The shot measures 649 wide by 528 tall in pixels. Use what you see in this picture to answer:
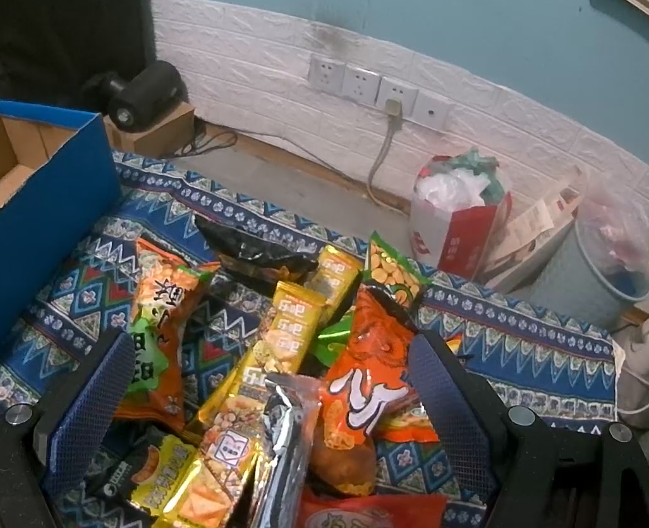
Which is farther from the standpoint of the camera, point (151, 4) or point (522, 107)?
point (151, 4)

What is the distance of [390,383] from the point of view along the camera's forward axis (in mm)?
251

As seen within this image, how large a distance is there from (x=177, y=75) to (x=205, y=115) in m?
0.154

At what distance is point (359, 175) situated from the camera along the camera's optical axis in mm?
1005

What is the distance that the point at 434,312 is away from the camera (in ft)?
1.256

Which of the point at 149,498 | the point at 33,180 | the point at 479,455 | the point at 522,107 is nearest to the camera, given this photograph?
the point at 479,455

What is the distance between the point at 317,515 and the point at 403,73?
2.627ft

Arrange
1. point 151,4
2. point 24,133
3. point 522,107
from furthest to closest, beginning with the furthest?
point 151,4 > point 522,107 > point 24,133

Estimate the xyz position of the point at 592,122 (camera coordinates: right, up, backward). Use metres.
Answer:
(0.570, 0.272, -0.632)

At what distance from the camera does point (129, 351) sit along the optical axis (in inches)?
3.97

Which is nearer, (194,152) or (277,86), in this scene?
(277,86)

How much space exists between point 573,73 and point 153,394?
0.846 m

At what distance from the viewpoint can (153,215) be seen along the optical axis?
1.260ft

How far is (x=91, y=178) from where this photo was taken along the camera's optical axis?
13.84 inches

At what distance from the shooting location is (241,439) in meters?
0.243

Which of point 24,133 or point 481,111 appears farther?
point 481,111

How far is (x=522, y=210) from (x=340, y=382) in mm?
769

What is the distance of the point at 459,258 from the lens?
30.29 inches

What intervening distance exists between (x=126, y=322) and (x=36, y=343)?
0.091 metres

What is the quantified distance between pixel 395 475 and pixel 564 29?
0.765 meters

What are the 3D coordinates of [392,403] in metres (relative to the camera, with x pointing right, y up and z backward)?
(0.047, -0.094, -0.249)

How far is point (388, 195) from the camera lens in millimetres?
1005

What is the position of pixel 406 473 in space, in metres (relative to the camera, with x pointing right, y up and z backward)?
(0.076, -0.183, -0.302)
